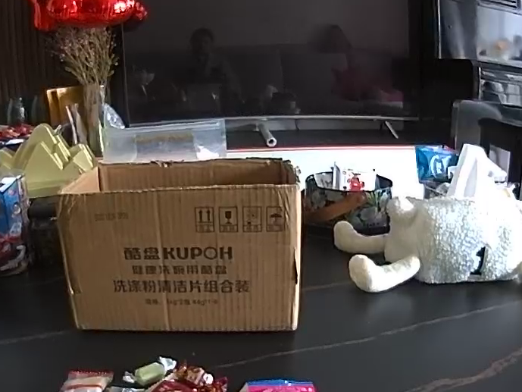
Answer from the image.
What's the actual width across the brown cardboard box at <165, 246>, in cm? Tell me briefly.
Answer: Width-wise, the brown cardboard box at <165, 246> comes in at 23.0 centimetres.
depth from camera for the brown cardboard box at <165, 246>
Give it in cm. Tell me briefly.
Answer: The depth of the brown cardboard box at <165, 246> is 43.6 centimetres.
